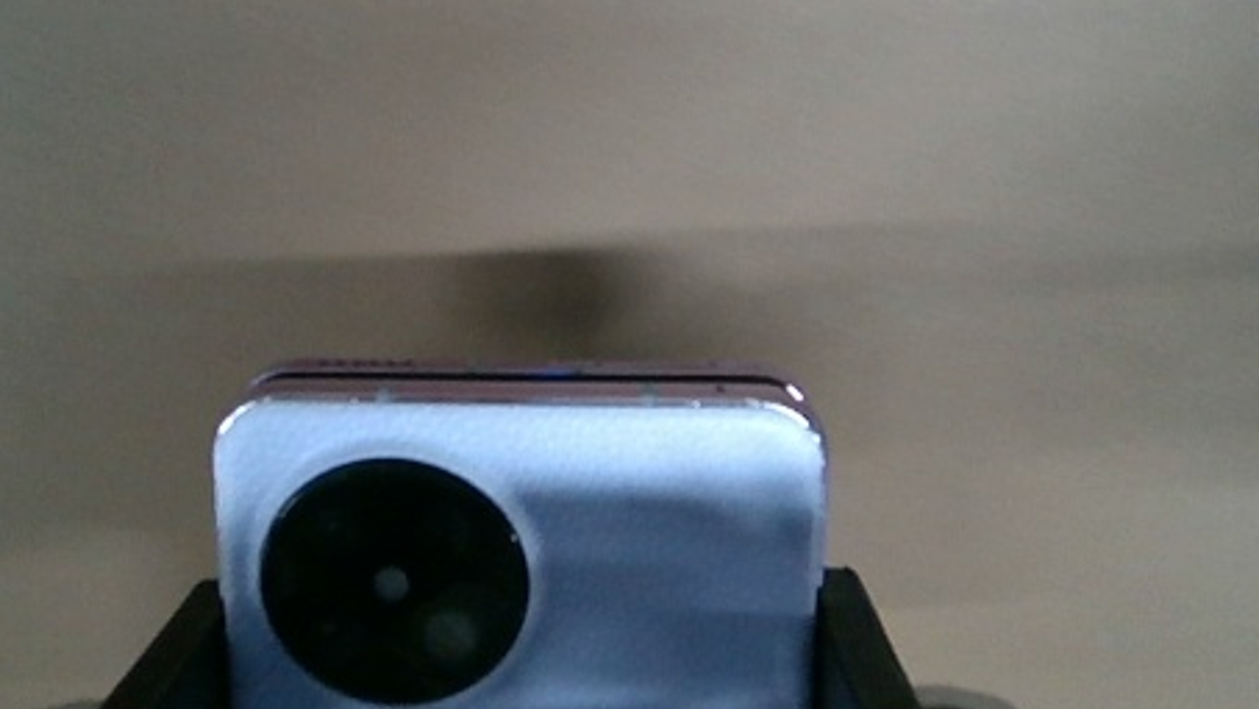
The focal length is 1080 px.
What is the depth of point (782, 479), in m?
0.127
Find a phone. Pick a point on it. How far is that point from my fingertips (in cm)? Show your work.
Where the fingertips would meet: at (527, 604), depth ≈ 16.4 cm
Phone: at (521, 590), depth ≈ 12.7 cm
Forward = object depth - fingertip depth = 12.7 - 16.4 = -3.7 cm
Right of the fingertips ≈ 0.2 cm
Down from the fingertips ≈ -1.5 cm
Distance = √(forward² + right² + down²) = √((-3.7)² + 0.2² + (-1.5)²) = 4.0 cm
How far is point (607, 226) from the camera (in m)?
0.172
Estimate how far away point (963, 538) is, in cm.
20.7
